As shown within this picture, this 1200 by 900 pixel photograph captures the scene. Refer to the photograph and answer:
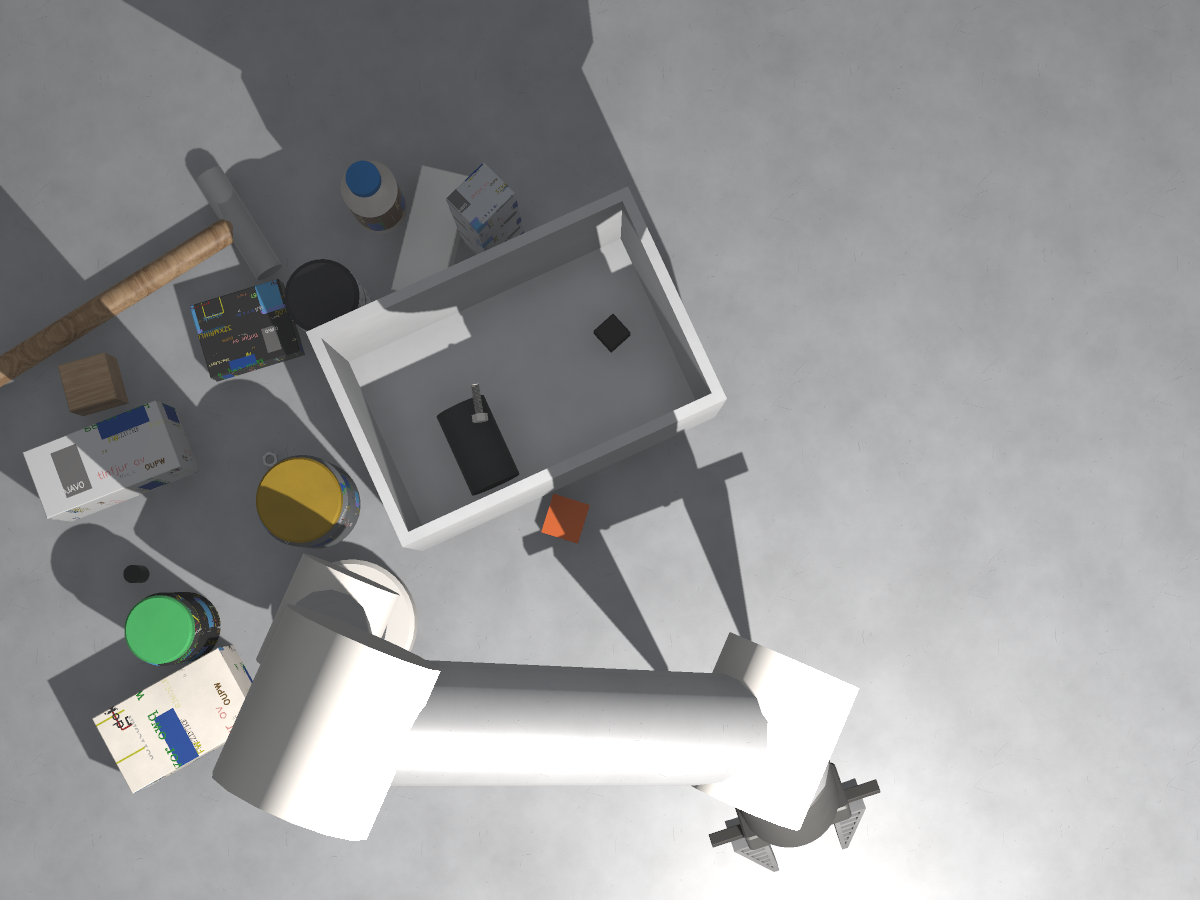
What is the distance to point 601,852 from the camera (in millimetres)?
1658

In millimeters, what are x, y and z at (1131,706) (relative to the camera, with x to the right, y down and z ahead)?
(492, 237, 1667)

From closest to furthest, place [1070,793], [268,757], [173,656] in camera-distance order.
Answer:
[268,757] → [173,656] → [1070,793]

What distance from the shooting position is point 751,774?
3.587 feet

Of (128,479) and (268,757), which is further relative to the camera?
(128,479)

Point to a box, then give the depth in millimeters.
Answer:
[110, 461], 1609 millimeters

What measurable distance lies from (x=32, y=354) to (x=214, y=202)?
0.720 ft

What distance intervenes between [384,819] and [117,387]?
1.538ft

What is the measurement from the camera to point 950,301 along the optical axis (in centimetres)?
169.6

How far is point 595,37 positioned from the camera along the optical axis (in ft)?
5.63

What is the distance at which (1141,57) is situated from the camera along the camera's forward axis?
171.3 centimetres

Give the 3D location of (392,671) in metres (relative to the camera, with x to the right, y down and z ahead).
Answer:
(-0.106, 0.113, 0.920)

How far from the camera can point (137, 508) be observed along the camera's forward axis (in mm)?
1683

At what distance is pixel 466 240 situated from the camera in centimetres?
166.8

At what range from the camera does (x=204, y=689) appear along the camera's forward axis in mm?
1602

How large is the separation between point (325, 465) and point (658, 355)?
32.9cm

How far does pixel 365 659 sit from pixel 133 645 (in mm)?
712
